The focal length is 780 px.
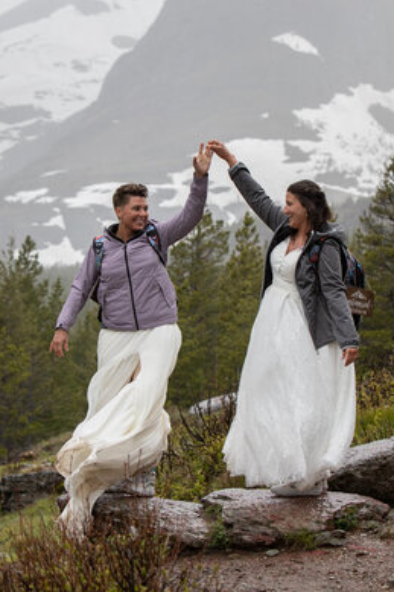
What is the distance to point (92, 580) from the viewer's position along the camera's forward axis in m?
3.20

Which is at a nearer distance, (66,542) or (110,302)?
(66,542)

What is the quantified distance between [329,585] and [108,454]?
159 centimetres

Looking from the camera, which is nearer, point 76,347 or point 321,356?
point 321,356

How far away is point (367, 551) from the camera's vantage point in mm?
5337

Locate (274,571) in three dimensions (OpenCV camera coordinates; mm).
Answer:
(498, 1768, 5209)

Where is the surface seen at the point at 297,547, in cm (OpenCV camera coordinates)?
(70, 174, 560)

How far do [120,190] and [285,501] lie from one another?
2.58 m

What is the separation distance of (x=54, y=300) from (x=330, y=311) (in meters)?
46.3

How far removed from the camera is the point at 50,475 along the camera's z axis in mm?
13975

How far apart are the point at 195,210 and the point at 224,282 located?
30917 millimetres

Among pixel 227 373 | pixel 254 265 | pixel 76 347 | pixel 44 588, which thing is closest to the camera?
pixel 44 588

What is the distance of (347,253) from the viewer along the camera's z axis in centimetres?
577

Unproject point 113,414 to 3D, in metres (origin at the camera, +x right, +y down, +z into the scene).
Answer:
(-0.57, 0.81, 5.43)

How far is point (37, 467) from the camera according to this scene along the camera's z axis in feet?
64.8

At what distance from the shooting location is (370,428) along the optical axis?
8.07 metres

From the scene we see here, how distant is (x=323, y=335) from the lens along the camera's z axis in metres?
5.53

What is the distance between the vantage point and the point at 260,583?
499 cm

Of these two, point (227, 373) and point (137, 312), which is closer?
point (137, 312)

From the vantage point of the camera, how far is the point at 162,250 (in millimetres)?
5854

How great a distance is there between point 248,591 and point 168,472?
3.73 meters

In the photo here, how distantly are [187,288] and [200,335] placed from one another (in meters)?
2.10

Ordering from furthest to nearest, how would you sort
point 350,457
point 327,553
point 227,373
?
point 227,373 > point 350,457 > point 327,553
